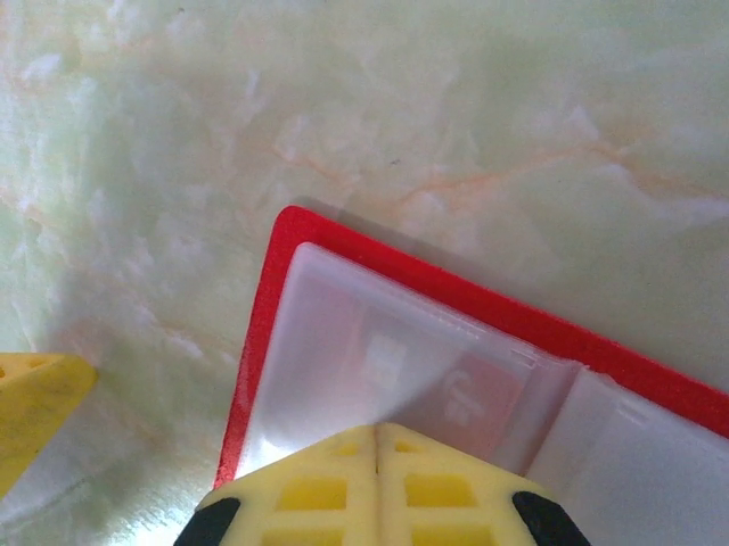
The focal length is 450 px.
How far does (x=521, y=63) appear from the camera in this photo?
8.3cm

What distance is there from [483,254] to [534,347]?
0.068ft

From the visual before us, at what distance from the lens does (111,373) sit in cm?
16.6

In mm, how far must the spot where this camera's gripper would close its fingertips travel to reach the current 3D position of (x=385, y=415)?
8

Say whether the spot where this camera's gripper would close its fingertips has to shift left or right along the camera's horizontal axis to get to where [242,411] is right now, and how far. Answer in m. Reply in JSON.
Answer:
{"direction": "left", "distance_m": 0.038}

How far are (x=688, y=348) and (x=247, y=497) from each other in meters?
0.075

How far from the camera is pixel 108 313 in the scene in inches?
6.39

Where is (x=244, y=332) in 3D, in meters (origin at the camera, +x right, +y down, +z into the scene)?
(-0.036, 0.017, 0.128)

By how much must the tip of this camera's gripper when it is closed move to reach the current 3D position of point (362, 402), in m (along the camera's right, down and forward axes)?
(-0.003, -0.007, 0.008)

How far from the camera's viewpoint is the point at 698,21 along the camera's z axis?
0.069 m

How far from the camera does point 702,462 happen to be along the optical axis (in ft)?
0.238

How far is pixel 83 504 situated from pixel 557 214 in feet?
0.724

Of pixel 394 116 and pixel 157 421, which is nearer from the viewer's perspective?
pixel 394 116

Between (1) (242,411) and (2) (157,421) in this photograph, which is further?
(2) (157,421)

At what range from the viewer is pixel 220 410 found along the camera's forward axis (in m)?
0.137

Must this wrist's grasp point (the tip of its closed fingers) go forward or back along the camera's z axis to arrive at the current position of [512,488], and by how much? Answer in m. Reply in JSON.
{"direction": "back", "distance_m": 0.028}

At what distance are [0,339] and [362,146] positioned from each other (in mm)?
218

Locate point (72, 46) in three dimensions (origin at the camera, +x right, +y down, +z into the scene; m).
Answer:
(-0.105, -0.081, 0.156)

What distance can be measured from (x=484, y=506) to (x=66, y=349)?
0.186 m

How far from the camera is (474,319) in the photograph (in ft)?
0.298

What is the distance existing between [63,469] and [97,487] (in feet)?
0.090

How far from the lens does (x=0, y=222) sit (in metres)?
0.199

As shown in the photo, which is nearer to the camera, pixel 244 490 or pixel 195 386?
pixel 244 490

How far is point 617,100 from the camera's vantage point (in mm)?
76

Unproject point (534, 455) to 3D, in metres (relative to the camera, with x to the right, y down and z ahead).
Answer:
(0.032, 0.035, 0.086)

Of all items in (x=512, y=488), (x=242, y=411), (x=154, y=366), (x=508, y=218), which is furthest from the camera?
(x=154, y=366)

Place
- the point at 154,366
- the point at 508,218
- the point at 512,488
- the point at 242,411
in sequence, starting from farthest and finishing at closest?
1. the point at 154,366
2. the point at 242,411
3. the point at 508,218
4. the point at 512,488
